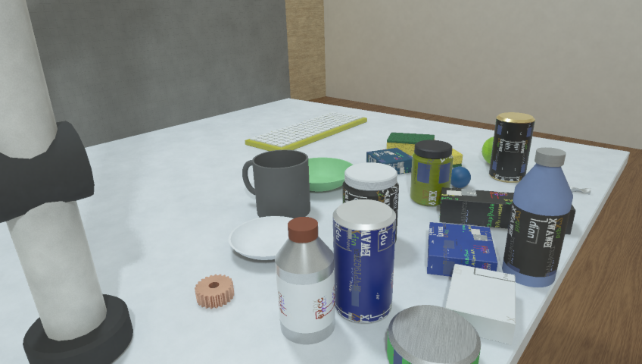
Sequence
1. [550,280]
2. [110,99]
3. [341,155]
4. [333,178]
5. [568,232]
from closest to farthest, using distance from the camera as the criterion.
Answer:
[550,280] < [568,232] < [333,178] < [341,155] < [110,99]

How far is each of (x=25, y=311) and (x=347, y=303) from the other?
0.379 m

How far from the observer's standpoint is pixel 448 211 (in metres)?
0.656

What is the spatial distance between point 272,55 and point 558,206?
121.1 cm

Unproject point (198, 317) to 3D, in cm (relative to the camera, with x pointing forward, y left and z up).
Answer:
(47.8, 13.8, -15.3)

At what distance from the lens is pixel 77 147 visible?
35.9cm

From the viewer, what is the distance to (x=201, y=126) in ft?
4.121

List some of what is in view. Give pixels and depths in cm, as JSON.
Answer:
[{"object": "mug", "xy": [280, 183], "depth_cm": 65.4}, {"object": "can", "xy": [511, 146], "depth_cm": 77.3}, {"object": "box", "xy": [459, 248], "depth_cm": 54.2}]

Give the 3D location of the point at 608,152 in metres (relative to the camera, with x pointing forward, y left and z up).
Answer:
(0.946, -0.644, 0.067)

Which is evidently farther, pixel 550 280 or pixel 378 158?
pixel 378 158

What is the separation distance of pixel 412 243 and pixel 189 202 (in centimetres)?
40.4

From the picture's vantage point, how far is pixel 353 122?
1194 millimetres

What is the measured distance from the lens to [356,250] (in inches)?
16.65

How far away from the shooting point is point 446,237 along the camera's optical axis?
1.863 feet

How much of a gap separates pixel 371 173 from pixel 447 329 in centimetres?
23.5

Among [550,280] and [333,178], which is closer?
[550,280]

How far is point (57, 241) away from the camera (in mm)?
369

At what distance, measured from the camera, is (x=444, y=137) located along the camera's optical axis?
1082mm
